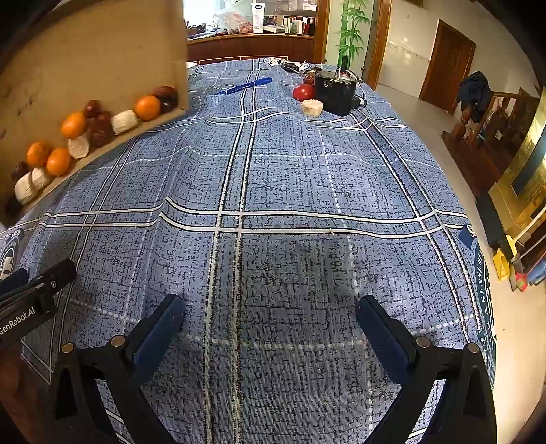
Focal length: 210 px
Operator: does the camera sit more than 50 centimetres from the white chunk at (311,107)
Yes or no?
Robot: No
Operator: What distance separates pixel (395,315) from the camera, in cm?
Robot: 9.8
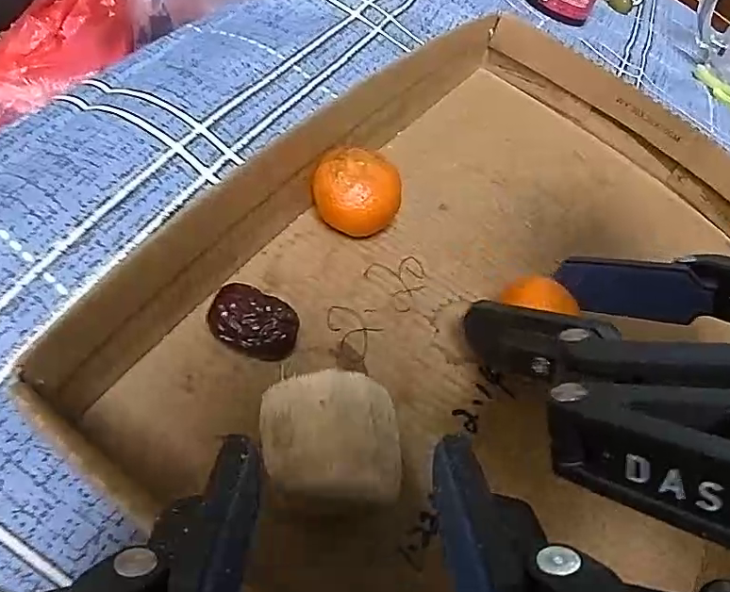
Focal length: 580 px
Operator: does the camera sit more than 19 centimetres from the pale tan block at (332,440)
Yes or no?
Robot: No
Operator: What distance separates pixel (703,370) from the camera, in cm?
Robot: 10.4
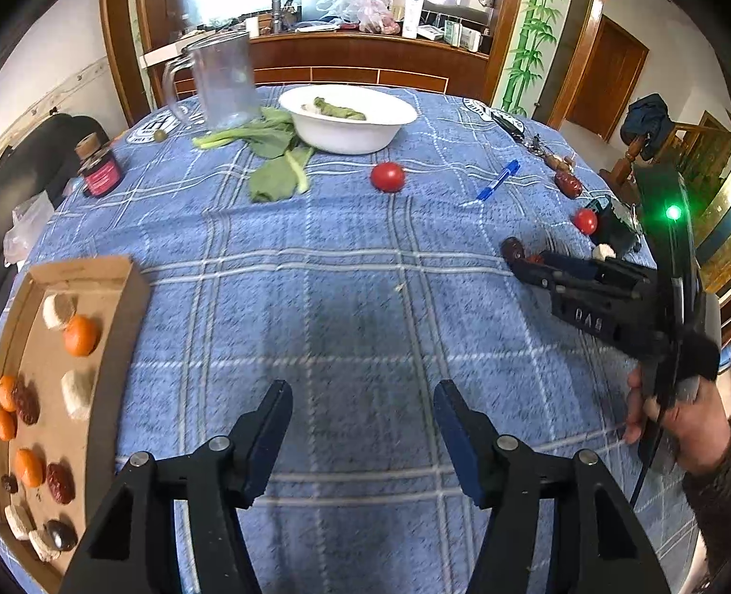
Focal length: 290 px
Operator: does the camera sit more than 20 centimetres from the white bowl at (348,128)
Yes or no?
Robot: Yes
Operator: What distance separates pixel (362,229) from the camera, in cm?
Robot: 23.4
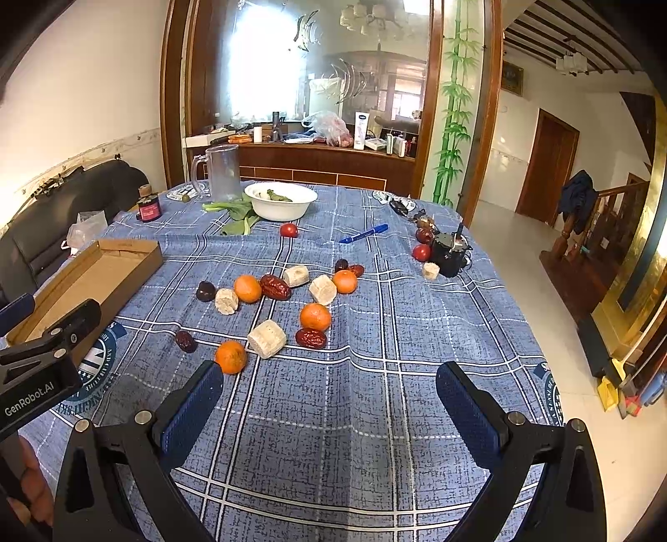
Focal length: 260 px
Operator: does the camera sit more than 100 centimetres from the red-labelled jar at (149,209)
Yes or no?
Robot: No
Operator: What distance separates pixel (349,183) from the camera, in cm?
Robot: 101.2
